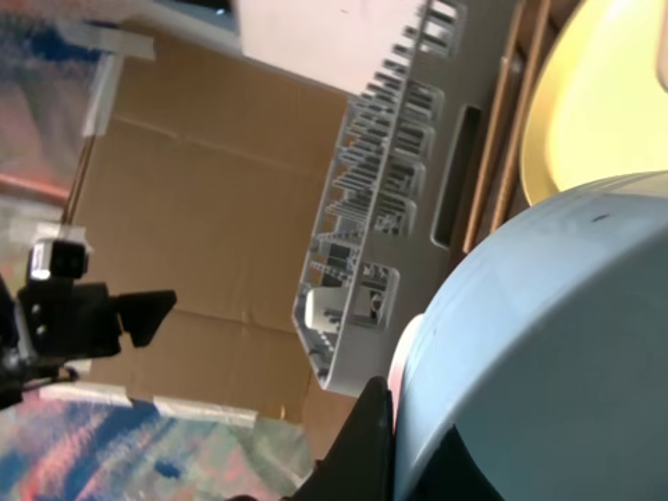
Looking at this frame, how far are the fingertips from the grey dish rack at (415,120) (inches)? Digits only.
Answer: 15.7
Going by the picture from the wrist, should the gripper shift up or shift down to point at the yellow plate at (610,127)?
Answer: up
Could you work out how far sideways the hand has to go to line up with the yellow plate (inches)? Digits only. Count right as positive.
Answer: 5.3
